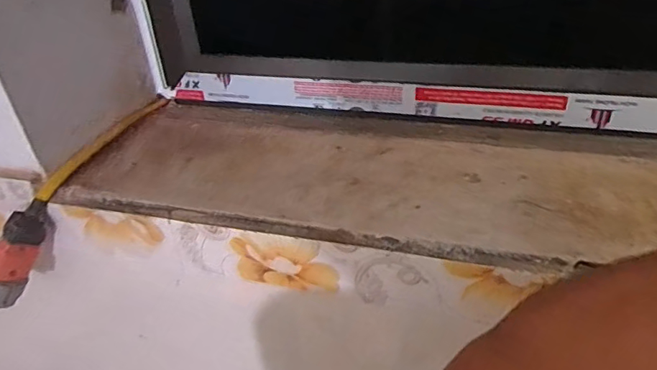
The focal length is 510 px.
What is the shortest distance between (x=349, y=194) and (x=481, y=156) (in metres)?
0.12

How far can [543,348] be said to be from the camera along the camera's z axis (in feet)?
0.77

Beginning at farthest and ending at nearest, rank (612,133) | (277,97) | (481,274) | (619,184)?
(277,97)
(612,133)
(619,184)
(481,274)

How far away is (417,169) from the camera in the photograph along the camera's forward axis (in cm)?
41.5

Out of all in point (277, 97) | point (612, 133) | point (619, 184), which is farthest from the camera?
point (277, 97)

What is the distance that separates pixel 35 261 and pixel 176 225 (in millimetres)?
142

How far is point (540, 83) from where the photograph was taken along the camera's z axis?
432 mm

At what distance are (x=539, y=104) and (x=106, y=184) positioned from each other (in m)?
0.37

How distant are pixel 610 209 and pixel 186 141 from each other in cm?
35.6

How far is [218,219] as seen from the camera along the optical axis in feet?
1.23

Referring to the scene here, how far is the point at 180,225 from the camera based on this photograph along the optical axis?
38.1cm

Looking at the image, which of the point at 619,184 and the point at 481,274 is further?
the point at 619,184

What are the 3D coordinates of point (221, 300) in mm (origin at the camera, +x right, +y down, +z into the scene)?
(-89, 95, 425)

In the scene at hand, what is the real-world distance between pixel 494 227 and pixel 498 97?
154 millimetres

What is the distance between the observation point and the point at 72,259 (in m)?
0.44

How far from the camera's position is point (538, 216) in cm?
34.9

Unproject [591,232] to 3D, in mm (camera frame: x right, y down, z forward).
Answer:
(173, 31, 334)

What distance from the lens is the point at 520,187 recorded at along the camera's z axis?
0.38m

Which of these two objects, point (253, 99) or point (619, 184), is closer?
point (619, 184)

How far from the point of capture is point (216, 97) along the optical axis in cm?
53.5

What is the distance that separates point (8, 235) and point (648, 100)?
525 mm

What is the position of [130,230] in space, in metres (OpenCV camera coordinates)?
(-0.154, 0.035, 0.399)

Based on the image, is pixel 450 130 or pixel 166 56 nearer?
pixel 450 130
